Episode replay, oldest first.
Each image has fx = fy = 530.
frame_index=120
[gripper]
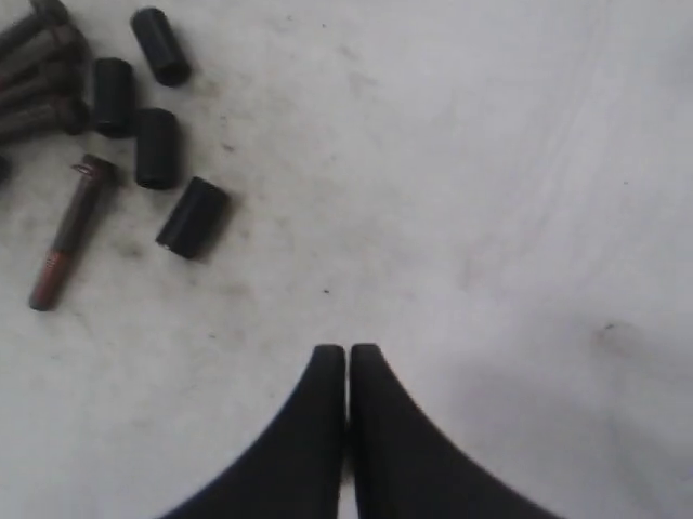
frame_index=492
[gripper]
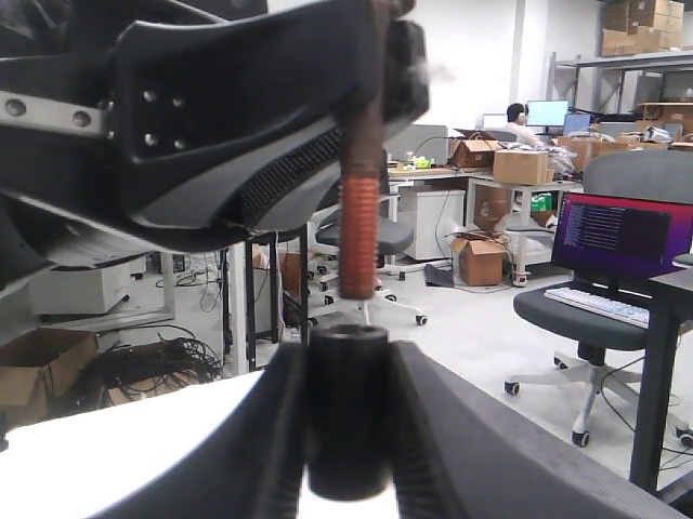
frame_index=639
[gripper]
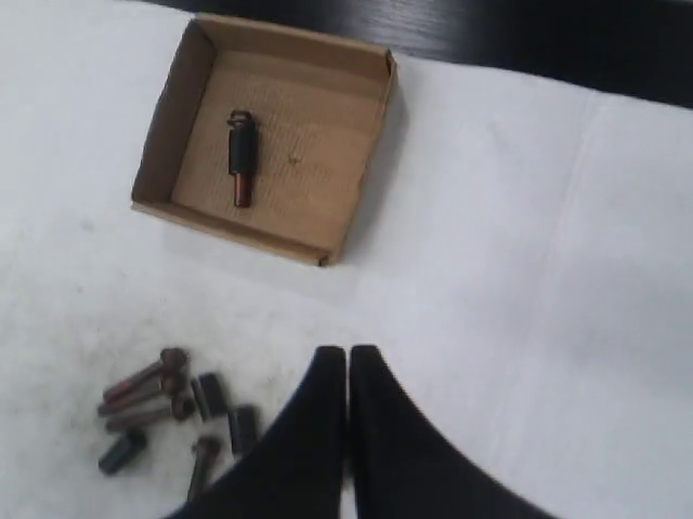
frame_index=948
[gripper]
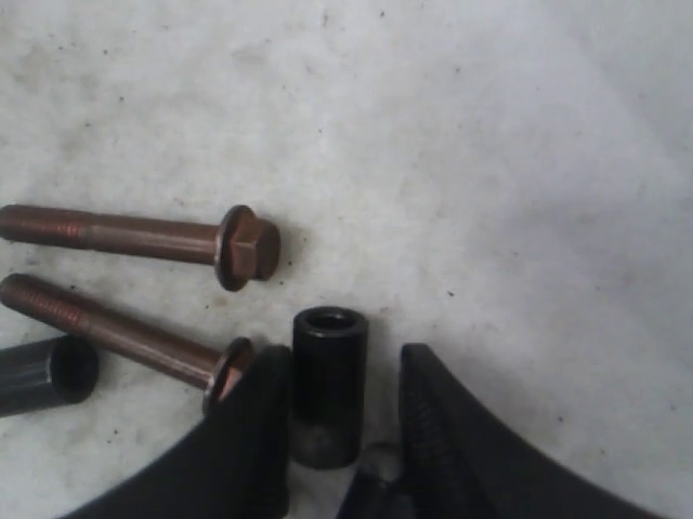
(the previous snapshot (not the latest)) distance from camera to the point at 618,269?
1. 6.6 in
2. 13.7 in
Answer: 2. 13.7 in
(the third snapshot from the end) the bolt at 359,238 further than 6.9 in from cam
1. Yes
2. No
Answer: 2. No
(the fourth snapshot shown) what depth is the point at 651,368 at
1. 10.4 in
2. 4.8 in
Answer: 2. 4.8 in
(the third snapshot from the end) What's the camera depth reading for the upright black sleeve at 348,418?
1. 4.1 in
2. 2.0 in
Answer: 1. 4.1 in
